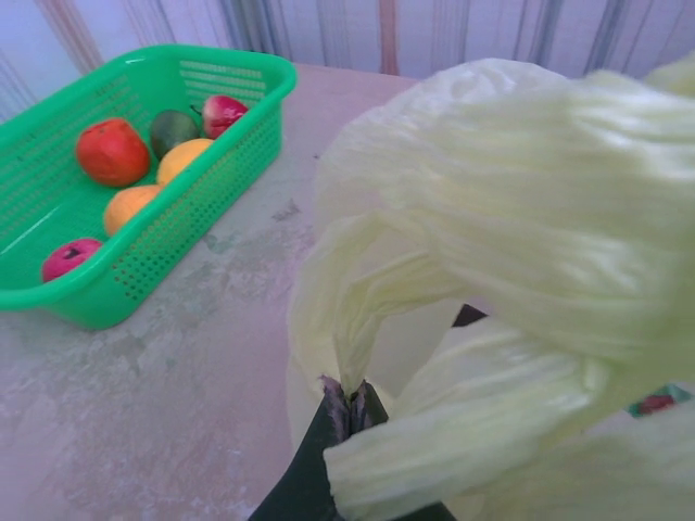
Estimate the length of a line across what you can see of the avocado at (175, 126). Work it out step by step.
Real span ≈ 5.7 cm
Edge pixels: (149, 142), (192, 117)
Apparent span = √((192 - 149)² + (142 - 117)²) = 50 px
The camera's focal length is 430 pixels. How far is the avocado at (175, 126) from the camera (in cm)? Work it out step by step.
Distance from the camera = focal length · real span / apparent span = 430 · 5.7 / 50 = 49.0 cm
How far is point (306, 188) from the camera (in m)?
0.476
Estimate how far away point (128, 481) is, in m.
0.291
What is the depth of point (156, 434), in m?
0.311
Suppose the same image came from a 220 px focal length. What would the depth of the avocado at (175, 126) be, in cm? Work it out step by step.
Distance from the camera = focal length · real span / apparent span = 220 · 5.7 / 50 = 25.1 cm
